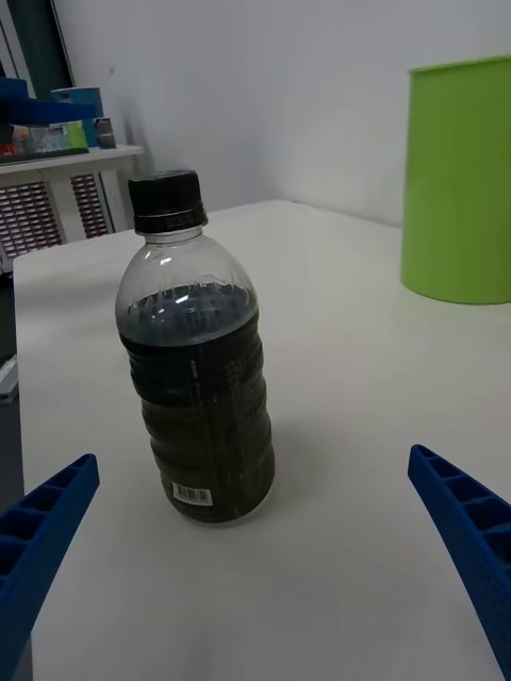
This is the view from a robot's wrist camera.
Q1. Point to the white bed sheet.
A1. This image doesn't seem to have a white bed sheet in it.

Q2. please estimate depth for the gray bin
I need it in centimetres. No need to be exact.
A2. I can't tell, because I don't see any gray bin.

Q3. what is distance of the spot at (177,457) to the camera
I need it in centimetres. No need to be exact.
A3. I'd estimate 21 cm.

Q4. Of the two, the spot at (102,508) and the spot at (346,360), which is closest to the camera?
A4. Looks like the spot at (102,508).

